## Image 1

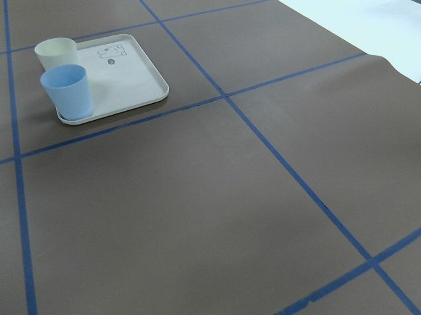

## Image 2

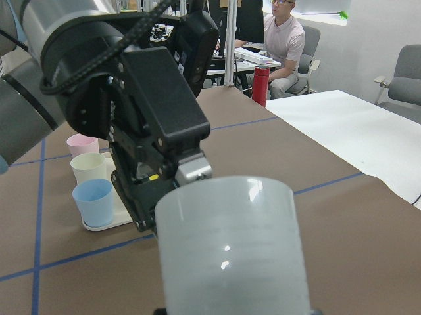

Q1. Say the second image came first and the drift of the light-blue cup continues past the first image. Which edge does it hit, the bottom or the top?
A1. The top

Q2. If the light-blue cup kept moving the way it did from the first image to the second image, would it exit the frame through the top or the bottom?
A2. The bottom

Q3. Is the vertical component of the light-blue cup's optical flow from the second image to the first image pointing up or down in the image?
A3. Up

